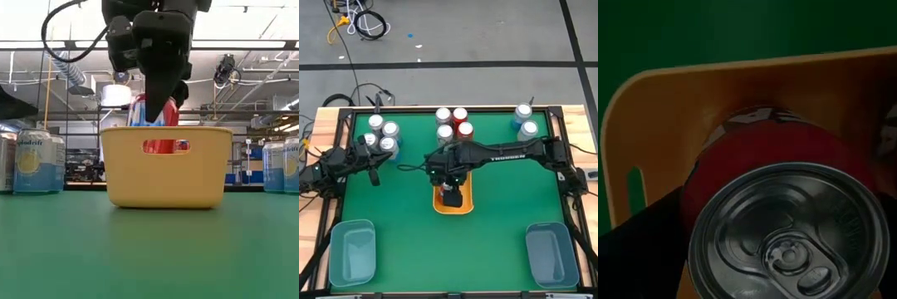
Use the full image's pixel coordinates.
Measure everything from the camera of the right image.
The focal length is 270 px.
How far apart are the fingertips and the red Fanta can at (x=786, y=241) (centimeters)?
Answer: about 3.6 centimeters
